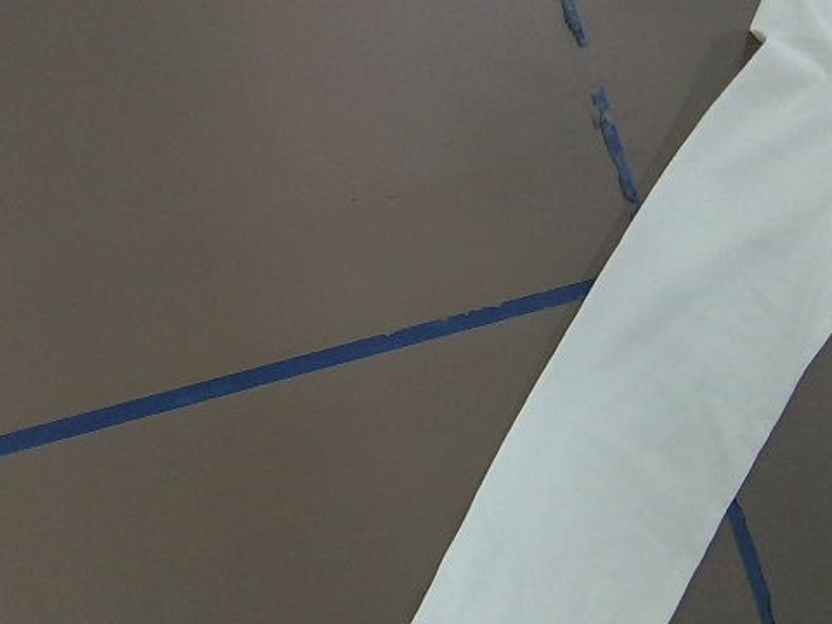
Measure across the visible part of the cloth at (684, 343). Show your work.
Physical size ≈ 13.4 cm
Opposite edges: (592, 291), (785, 400)
Size in pixels = √((785 − 592)² + (400 − 291)²) = 222 px
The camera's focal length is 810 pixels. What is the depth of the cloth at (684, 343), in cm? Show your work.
Distance = focal length × physical size / size in pixels = 810 × 13.4 / 222 = 48.9 cm
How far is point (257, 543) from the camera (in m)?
0.413
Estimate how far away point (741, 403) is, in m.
0.469
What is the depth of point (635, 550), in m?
0.443
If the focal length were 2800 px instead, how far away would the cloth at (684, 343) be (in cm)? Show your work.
Distance = focal length × physical size / size in pixels = 2800 × 13.4 / 222 = 169.0 cm
